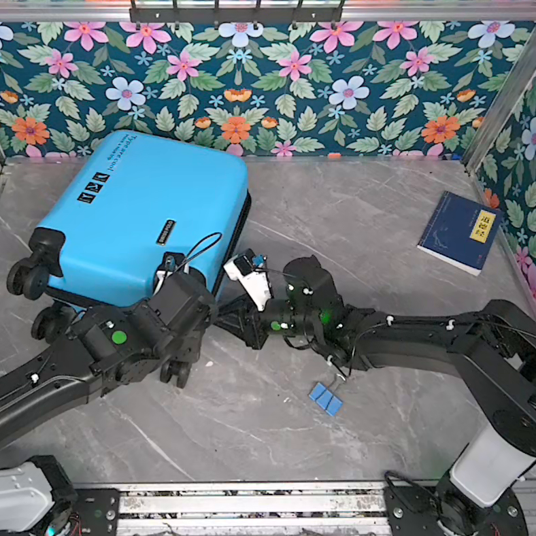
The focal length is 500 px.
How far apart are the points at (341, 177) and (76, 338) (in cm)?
83.9
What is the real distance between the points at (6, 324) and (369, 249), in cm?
75.4
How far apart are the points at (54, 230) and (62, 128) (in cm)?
44.1
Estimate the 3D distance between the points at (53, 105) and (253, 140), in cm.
47.6
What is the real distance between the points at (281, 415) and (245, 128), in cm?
64.6
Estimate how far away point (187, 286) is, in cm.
58.2
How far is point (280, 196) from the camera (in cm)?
115.8
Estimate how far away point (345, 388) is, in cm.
88.0
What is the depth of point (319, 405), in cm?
86.0
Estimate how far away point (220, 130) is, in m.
1.196
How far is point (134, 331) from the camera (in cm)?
54.9
